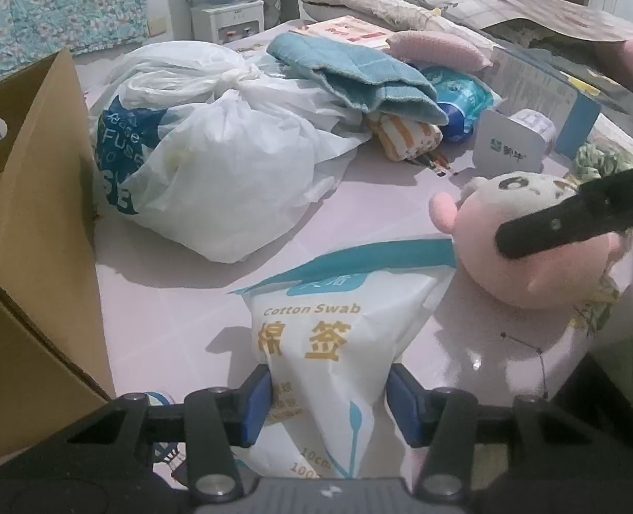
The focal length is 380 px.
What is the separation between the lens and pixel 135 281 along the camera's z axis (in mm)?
253

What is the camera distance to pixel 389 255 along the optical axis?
144 mm

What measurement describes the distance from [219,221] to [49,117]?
0.154m

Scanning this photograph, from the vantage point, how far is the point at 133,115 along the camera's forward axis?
0.234 meters

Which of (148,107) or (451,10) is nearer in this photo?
(148,107)

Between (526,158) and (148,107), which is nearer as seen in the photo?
(148,107)

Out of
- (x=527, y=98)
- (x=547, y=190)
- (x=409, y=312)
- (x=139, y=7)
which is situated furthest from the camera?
(x=139, y=7)

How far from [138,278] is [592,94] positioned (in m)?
0.602

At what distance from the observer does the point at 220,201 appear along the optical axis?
231mm

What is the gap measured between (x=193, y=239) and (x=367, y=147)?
19.0cm

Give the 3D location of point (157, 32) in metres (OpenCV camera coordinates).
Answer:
(-0.738, -1.052, 1.469)

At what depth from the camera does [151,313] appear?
0.771 feet

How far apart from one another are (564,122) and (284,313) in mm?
352

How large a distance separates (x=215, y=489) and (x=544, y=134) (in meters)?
0.341

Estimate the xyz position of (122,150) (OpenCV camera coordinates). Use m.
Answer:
(-0.132, -0.074, 0.234)

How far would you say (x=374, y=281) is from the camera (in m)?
0.142

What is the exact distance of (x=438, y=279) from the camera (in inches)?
5.39

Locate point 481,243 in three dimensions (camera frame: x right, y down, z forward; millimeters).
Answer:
(89, -8, 196)

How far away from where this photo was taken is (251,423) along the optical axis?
99 mm

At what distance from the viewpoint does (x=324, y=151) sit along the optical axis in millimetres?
269

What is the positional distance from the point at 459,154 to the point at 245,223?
0.217 metres

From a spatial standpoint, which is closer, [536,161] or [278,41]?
[536,161]

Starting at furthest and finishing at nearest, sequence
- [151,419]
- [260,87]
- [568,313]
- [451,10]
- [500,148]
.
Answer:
[451,10]
[500,148]
[260,87]
[568,313]
[151,419]
